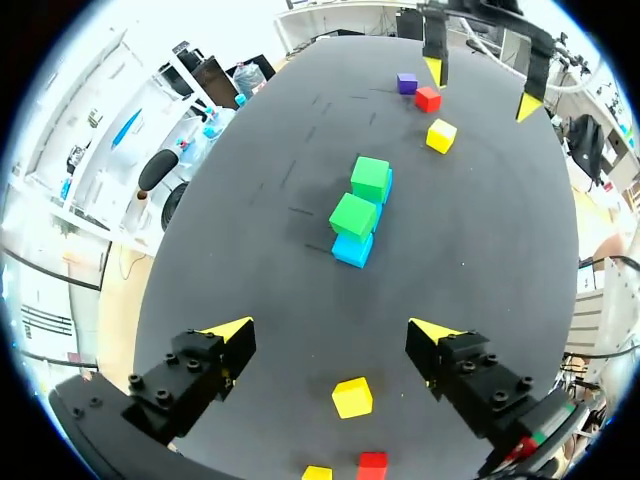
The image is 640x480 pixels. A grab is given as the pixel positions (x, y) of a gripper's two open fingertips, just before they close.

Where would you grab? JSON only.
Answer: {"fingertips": [[326, 225], [380, 243]]}

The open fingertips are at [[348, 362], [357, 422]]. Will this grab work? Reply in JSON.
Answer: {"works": true}

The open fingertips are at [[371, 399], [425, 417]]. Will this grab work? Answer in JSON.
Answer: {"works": false, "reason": "finger_hits_object"}

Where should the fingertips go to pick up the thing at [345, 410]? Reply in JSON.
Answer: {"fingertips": [[329, 399], [380, 387]]}

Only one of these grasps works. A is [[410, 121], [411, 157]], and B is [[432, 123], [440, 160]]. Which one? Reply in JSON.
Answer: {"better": "B", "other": "misses"}

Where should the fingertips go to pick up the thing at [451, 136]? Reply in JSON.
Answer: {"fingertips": [[424, 131], [457, 150]]}

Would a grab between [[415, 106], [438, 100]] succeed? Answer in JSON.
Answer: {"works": true}

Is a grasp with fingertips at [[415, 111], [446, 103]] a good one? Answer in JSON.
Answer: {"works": true}

